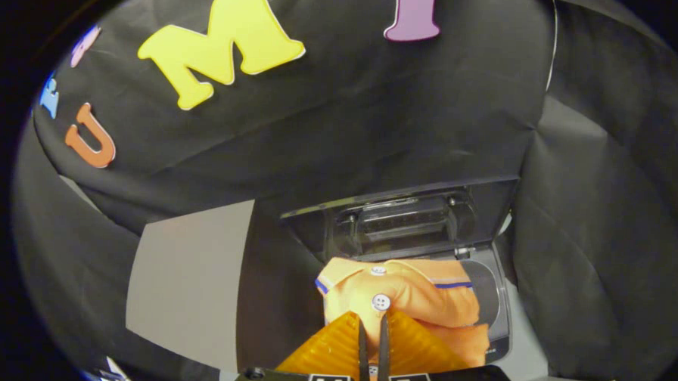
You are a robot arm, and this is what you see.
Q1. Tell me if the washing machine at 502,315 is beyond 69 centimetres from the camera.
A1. No.

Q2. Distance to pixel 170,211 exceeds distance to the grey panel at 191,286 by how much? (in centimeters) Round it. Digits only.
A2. 57

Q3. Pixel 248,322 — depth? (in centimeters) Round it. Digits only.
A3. 27

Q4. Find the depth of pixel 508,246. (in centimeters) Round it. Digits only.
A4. 80

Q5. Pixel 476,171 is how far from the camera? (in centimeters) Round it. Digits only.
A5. 77

